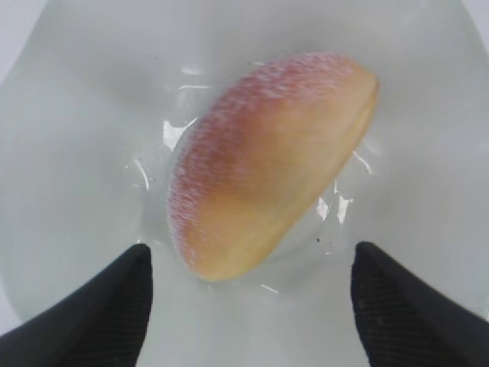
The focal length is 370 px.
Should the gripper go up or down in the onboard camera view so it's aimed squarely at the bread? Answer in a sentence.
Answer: As shown by the wrist cam, the gripper reaches the bread in aim by moving up.
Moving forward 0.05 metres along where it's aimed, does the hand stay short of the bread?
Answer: no
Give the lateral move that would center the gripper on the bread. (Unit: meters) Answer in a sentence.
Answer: To line the gripper up with the bread, it needs to move 0.008 metres to the right.
